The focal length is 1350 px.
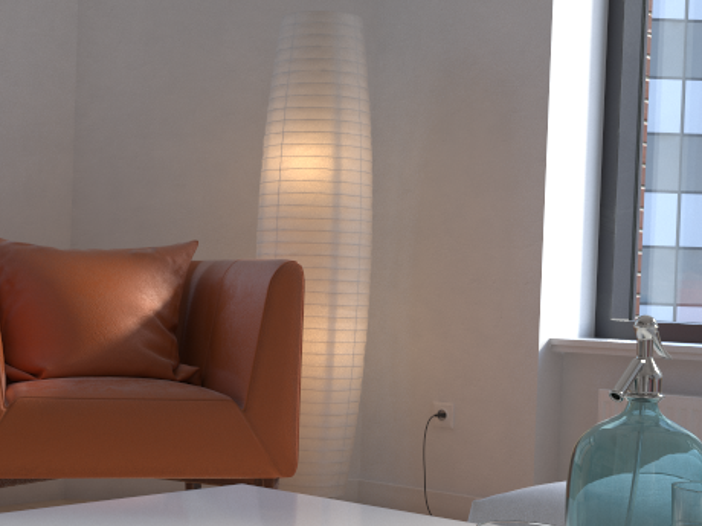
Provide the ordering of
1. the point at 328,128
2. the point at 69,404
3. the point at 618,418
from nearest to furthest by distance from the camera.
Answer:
1. the point at 618,418
2. the point at 69,404
3. the point at 328,128

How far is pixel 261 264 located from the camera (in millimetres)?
3447

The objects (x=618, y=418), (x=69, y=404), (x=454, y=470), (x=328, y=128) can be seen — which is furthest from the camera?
(x=454, y=470)

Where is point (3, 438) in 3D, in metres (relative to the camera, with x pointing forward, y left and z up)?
(3.06, 0.80, -0.41)

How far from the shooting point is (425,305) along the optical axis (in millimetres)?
4402

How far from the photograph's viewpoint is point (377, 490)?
4468 millimetres

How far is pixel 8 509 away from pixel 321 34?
1747 mm

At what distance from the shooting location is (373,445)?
4.51 metres

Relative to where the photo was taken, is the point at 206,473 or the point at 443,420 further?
the point at 443,420

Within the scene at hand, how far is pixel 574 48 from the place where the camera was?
427 centimetres

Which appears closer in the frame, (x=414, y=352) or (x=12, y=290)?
(x=12, y=290)

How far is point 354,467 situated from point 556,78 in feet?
4.64

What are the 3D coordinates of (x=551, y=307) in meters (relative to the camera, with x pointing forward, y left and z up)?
(4.20, -0.60, -0.14)

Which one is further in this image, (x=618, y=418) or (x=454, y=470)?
(x=454, y=470)

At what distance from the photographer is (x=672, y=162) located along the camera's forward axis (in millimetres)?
4420

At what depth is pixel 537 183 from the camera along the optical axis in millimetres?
4171

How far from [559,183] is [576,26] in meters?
0.49

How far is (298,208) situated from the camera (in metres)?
4.00

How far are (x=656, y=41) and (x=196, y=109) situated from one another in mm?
1487

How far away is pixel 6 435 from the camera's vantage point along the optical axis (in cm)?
307

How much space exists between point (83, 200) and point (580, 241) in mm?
1605

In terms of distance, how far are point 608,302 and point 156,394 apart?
1730mm

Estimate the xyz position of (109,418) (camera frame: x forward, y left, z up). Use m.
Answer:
(3.15, 0.57, -0.37)
